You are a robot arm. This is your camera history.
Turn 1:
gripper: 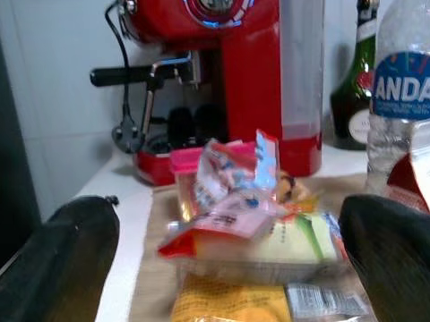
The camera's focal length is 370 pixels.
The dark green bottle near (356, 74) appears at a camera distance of 55 centimetres.
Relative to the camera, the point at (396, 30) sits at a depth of 25 centimetres.
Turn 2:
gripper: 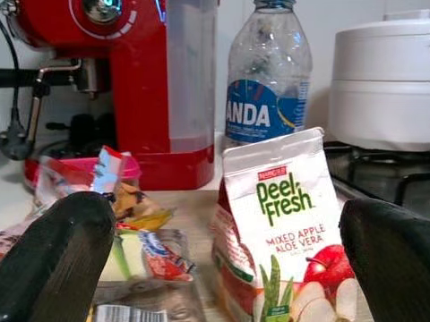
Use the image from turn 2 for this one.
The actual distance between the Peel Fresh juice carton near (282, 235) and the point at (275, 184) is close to 3 centimetres.
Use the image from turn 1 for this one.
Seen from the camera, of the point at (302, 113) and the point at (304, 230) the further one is the point at (302, 113).
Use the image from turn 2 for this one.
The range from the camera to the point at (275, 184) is 21 centimetres.
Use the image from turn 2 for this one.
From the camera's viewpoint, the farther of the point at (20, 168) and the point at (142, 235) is the point at (20, 168).
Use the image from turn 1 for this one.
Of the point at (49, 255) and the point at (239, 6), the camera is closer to the point at (49, 255).
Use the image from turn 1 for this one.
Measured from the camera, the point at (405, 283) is 7 centimetres away.
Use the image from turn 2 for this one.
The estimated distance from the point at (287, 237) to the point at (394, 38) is 37 centimetres.
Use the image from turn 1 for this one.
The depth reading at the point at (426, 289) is 7 centimetres.
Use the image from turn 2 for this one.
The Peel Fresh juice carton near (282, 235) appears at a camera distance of 20 centimetres.
